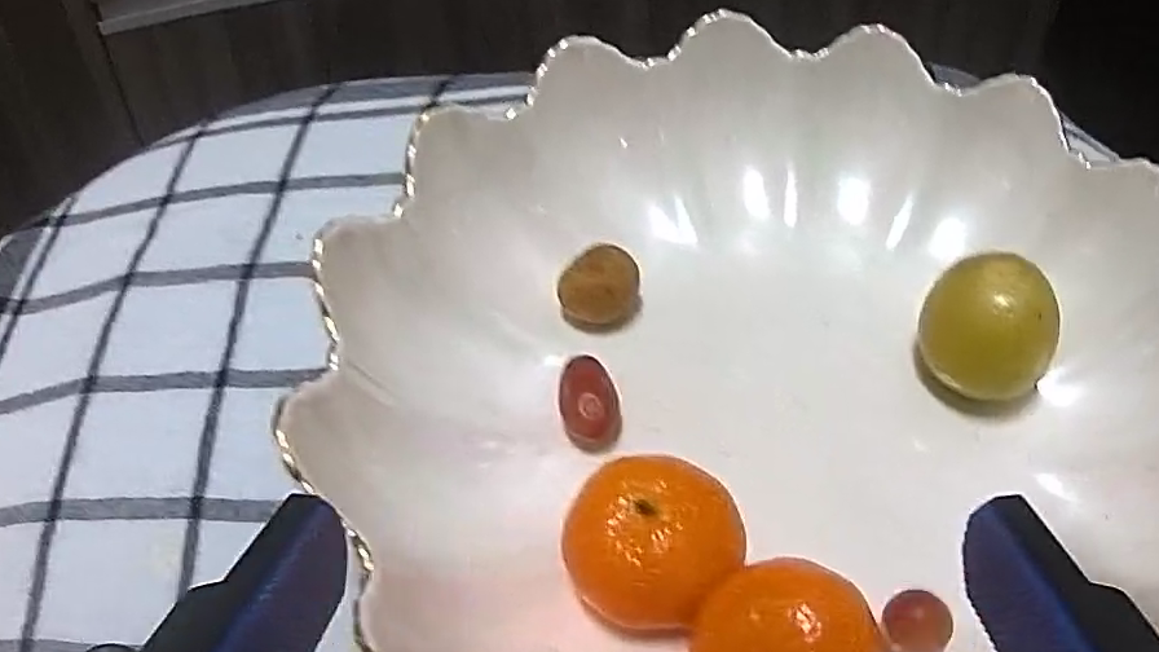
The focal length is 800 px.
Suppose someone pokes the scalloped bowl at pixel column 1118, row 229 so it slides right in the picture; does it go away from the centre or toward the centre of the frame?

Away from the centre

If I push the small red fruit at pixel column 916, row 624 from its left side, will it move toward the centre or away from the centre of the photo?

Away from the centre

Which side of the red grape at pixel column 591, row 400 is the small red fruit at pixel column 916, row 624 not on, right or left?

Left

